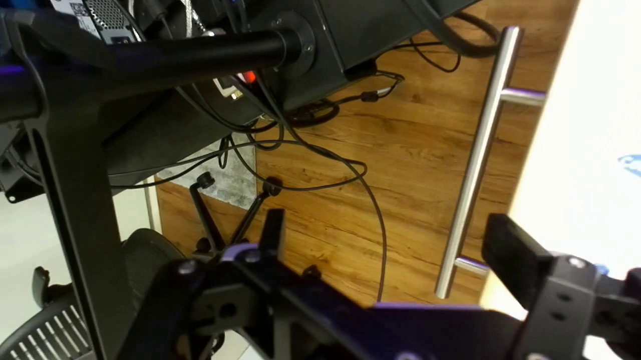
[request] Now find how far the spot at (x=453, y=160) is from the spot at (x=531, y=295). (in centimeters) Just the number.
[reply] 101.1
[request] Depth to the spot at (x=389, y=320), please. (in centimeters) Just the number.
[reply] 8.9
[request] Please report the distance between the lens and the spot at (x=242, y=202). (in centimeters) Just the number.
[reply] 143.7
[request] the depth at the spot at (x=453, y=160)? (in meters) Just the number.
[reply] 1.084
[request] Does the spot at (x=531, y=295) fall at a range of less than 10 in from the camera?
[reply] yes
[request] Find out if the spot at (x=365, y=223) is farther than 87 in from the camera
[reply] no
